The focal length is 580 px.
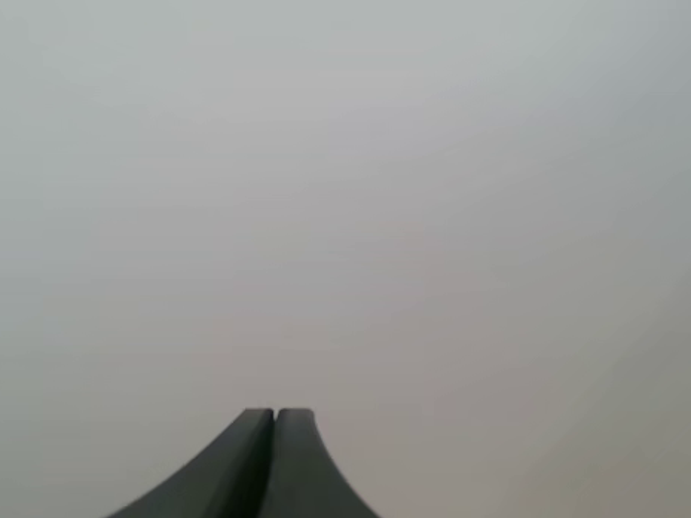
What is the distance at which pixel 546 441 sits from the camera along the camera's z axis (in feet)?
1.465

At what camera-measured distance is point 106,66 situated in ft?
1.502

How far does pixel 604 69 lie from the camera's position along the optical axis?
1.430 ft

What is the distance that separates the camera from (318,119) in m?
0.450

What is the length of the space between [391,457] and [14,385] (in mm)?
325

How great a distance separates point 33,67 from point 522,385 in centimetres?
46.1

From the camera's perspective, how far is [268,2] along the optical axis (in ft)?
1.468

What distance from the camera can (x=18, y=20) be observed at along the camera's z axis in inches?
18.08

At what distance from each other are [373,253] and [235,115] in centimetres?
15.2

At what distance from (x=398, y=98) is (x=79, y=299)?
0.304 m

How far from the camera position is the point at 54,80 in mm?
461

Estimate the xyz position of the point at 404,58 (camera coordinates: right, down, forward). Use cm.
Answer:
(4.5, -15.1, 44.3)

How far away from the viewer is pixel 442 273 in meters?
0.449

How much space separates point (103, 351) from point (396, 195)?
0.272 metres

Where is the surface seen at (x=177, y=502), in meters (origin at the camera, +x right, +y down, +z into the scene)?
(-0.022, 0.032, 0.074)

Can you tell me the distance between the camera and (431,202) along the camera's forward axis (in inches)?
17.62

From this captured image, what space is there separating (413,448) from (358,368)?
78 mm

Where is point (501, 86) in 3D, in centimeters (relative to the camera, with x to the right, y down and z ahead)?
(11.7, -12.9, 44.1)
